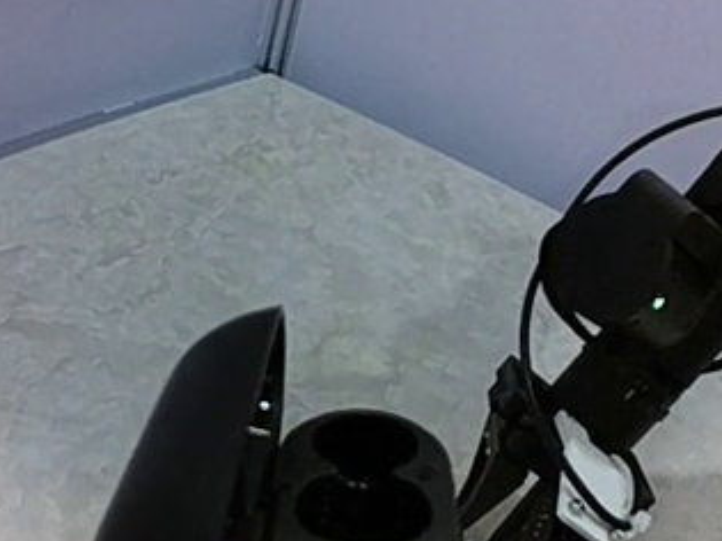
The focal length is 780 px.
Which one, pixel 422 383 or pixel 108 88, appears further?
pixel 108 88

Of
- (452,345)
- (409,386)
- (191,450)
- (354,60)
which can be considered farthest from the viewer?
(354,60)

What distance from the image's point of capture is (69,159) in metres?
0.698

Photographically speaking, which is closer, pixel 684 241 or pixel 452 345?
pixel 684 241

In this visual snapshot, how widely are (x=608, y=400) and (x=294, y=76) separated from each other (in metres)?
0.799

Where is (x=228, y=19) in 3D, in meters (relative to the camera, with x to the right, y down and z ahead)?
(-0.166, -0.314, 0.935)

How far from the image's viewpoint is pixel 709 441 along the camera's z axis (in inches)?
23.00

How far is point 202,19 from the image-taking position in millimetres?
894

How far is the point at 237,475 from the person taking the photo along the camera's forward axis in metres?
0.072

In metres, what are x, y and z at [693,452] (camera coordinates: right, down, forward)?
(0.261, 0.143, 0.566)

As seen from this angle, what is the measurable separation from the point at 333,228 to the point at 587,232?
40.0cm

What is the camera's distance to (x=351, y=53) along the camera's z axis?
0.998 metres

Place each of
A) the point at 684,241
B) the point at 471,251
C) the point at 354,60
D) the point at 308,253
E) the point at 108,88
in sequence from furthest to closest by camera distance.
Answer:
the point at 354,60
the point at 108,88
the point at 471,251
the point at 308,253
the point at 684,241

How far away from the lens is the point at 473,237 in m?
0.761

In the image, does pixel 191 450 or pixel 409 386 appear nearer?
pixel 191 450

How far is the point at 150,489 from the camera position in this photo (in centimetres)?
6.9

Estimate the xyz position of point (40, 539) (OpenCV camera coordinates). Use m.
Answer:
(-0.171, 0.144, 0.376)

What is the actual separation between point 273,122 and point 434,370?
0.405 meters

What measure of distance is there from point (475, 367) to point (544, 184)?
1.300ft

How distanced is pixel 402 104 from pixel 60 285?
562 mm

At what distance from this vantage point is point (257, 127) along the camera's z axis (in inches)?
33.45

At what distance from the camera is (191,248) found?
63.1 centimetres

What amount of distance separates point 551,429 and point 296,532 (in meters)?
0.304
